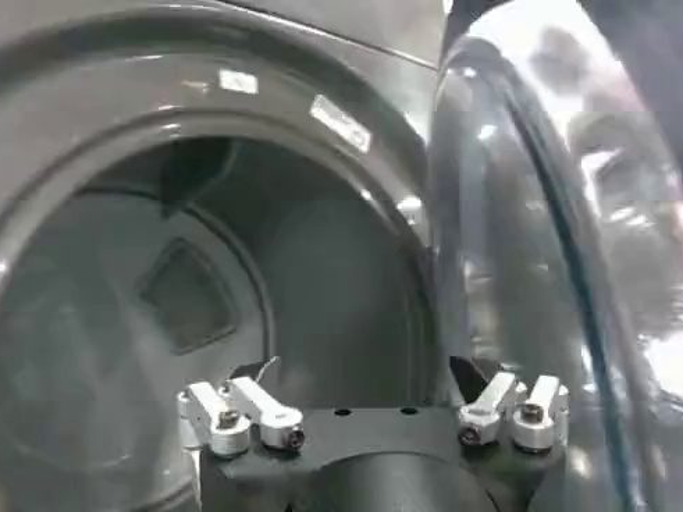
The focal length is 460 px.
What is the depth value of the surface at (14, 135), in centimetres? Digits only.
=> 28
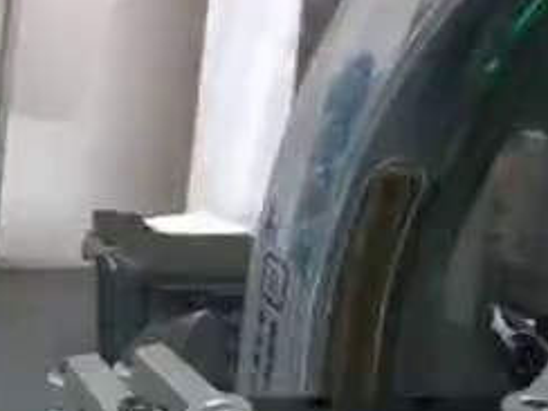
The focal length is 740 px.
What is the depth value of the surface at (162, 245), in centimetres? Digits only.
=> 172
